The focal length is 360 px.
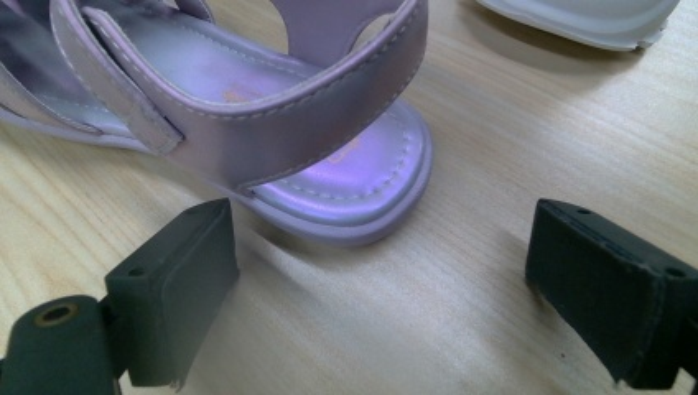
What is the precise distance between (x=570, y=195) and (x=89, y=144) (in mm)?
162

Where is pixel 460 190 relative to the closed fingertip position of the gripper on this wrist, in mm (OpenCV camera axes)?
(27, -9, 2)

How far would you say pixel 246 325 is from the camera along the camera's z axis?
0.095m

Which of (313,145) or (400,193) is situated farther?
(400,193)

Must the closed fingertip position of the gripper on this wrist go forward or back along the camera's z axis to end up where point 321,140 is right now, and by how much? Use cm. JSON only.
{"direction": "back", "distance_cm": 4.5}

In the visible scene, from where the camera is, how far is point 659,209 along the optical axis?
110 mm

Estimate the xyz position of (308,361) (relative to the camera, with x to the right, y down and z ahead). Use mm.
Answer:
(-10, 42, 91)

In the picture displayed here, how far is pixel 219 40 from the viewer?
0.127 metres

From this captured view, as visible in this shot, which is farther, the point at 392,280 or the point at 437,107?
the point at 437,107

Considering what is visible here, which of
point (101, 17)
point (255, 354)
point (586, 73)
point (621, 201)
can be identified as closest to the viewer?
point (101, 17)

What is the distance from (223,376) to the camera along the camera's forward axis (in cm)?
8.9

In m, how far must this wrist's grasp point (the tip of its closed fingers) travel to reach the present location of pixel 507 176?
0.045

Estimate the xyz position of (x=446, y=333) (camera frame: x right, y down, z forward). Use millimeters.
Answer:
(26, 36, 94)

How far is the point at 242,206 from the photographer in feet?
0.370

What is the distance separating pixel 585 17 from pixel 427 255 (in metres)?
0.102

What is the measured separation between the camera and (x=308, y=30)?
11.1cm

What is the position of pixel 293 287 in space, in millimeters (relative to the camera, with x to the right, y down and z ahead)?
(-15, 25, 100)

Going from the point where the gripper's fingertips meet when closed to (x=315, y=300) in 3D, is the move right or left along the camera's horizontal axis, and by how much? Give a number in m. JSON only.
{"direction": "left", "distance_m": 0.018}

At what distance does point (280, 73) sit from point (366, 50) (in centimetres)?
6.6

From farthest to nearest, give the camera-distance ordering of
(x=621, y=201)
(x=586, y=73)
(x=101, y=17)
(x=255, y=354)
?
(x=586, y=73) → (x=621, y=201) → (x=255, y=354) → (x=101, y=17)

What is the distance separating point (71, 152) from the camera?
0.121 meters

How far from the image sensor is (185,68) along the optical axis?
0.122 m

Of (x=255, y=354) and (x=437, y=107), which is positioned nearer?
(x=255, y=354)

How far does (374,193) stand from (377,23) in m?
0.088

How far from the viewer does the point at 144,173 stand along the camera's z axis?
0.383 feet

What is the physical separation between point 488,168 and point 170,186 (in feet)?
0.339

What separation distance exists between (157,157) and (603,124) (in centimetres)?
15.6
